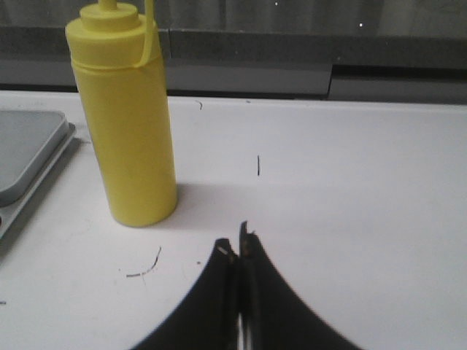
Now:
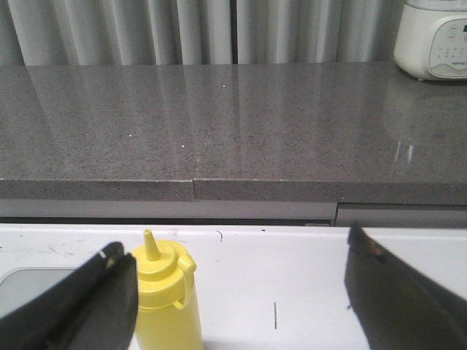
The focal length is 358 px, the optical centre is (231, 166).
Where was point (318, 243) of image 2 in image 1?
[308, 112]
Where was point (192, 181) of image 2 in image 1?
[168, 31]
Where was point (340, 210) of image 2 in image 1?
[334, 80]
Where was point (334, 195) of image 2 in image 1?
[329, 55]
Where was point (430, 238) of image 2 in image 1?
[430, 110]
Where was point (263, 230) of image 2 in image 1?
[248, 101]
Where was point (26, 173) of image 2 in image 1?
out of view
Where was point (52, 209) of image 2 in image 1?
[6, 71]
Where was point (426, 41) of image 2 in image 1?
out of view
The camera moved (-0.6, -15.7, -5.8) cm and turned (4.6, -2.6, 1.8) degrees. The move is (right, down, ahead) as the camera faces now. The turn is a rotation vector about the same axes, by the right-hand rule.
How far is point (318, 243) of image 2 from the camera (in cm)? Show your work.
Match in image 1: (308, 112)
Lens distortion: small
With the camera's turn undone = (308, 112) rotated by (-4.6, 2.6, -1.8) degrees = (323, 138)
Shift in y = 138 - 243 = -105 px
Pixels from centre = 138 - 166 = -28 px
Depth = (focal length * move down - pixels from centre * move ahead) / shift = (358 * (-15.7) - (-28) * (-5.8)) / (-105) = (-5620.6 - 162.4) / (-105) = -5783 / (-105) = 55.1 cm
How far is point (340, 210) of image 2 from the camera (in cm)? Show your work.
Match in image 1: (334, 80)
Lens distortion: small
With the camera's turn undone = (334, 80) rotated by (-4.6, 2.6, -1.8) degrees = (348, 105)
Shift in y = 105 - 210 = -105 px
Pixels from centre = 105 - 166 = -61 px
Depth = (focal length * move down - pixels from centre * move ahead) / shift = (358 * (-15.7) - (-61) * (-5.8)) / (-105) = (-5620.6 - 353.8) / (-105) = -5974.4 / (-105) = 56.9 cm
